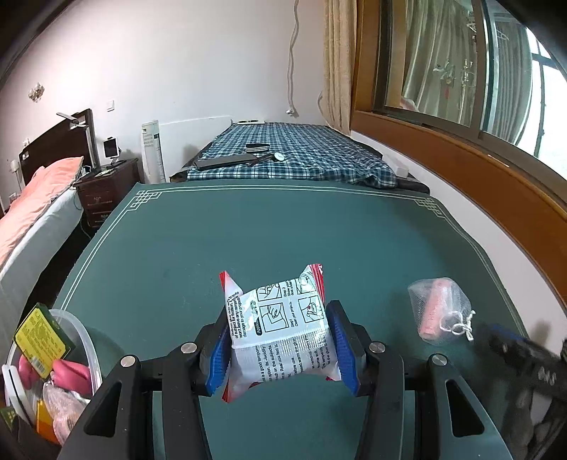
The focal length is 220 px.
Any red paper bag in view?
No.

Give a pixel on the green table mat, and its distance along the optical axis in centimetres. Not visible? Then just say 'N/A'.
(283, 230), 32.6 cm

I need to know: is pixel (180, 254) nearer the camera than pixel (365, 82) is?
Yes.

